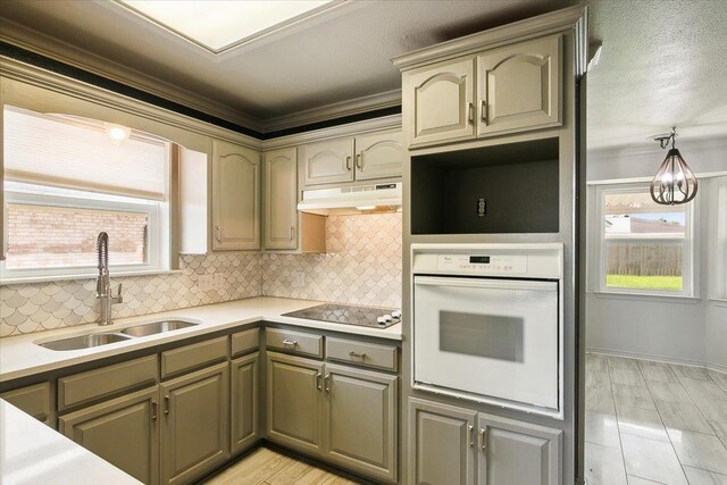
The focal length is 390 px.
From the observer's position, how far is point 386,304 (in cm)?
280

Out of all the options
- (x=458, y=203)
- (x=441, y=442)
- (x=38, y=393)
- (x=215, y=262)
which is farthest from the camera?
(x=215, y=262)

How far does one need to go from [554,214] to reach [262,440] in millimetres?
2329

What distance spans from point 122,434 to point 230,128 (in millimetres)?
2134

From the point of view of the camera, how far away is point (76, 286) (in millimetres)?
2217

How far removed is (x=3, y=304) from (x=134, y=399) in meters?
0.84

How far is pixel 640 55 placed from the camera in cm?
229

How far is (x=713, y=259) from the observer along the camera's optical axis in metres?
4.29

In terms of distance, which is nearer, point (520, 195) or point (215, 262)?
point (520, 195)

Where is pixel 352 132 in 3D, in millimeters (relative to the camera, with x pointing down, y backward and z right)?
(-742, -2596, -73)

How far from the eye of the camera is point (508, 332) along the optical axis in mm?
1732

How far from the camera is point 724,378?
4.03 meters

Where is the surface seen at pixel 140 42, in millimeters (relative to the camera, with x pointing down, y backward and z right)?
(-1039, -2004, -1160)

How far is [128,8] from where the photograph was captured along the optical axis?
1705 millimetres

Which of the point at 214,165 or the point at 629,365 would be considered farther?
the point at 629,365

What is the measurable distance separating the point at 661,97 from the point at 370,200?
247cm

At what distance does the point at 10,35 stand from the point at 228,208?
4.58ft

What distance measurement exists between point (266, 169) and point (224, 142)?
1.28 ft

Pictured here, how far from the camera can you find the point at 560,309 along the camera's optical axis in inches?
63.6

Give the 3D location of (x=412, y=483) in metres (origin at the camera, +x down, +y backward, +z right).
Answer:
(1.23, -1.98, 0.25)

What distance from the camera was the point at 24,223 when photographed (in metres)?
2.08

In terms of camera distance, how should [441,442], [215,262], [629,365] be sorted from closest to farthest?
[441,442]
[215,262]
[629,365]

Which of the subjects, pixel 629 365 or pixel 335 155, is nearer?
pixel 335 155
